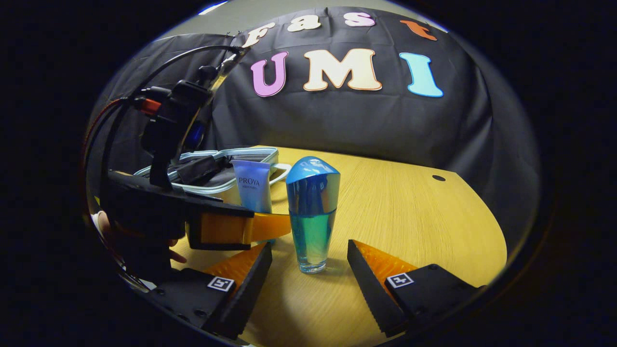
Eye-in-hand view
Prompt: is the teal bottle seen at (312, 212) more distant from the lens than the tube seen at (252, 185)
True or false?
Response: False.

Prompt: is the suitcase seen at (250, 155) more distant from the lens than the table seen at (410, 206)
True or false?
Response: True.

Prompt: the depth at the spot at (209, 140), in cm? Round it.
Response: 97 cm.

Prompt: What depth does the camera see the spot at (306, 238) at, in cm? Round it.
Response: 12 cm.

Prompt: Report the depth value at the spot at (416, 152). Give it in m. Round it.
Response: 0.55 m.

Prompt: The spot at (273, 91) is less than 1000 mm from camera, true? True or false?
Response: True.

